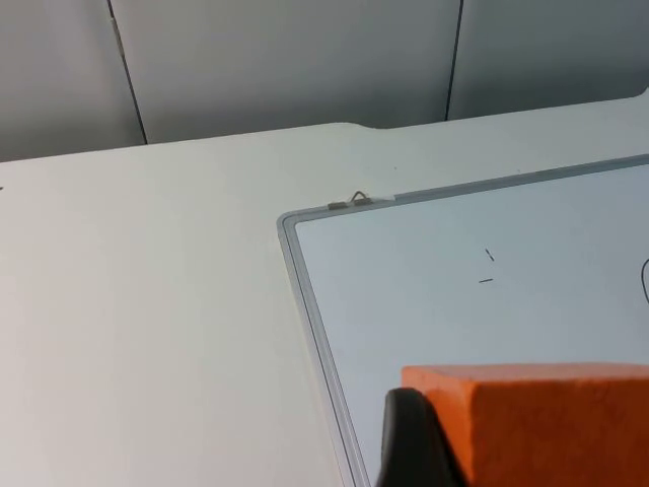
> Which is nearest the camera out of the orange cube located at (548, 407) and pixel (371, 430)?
The orange cube located at (548, 407).
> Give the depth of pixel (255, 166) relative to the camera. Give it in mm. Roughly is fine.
711 mm.
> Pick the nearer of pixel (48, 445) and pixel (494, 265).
Pixel (48, 445).
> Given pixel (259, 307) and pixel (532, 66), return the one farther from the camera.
Pixel (532, 66).
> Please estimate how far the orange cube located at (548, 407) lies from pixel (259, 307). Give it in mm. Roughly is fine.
464 mm.
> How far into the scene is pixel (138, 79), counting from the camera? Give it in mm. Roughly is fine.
755 mm.
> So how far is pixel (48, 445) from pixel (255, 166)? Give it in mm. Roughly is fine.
370 mm.
